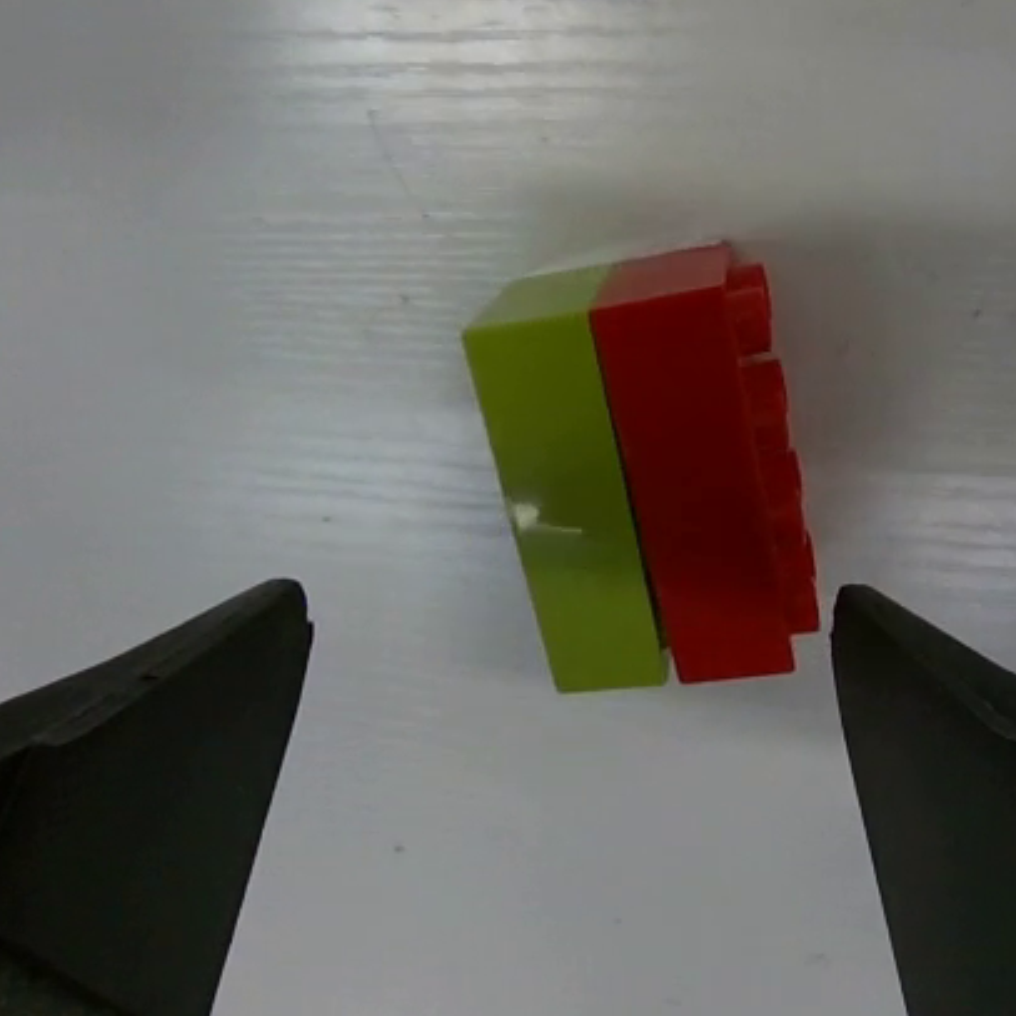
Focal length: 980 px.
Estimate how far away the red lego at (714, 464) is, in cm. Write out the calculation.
Physical size ≈ 2.4 cm
Edge pixels: (628, 479), (790, 451)
Size in the image = √((790 - 628)² + (479 - 451)²) = 164 px
Distance from the camera = focal length × physical size / size in the image = 980 × 2.4 / 164 = 14.3 cm
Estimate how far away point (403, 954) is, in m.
0.243
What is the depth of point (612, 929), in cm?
22.8
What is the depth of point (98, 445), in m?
0.193
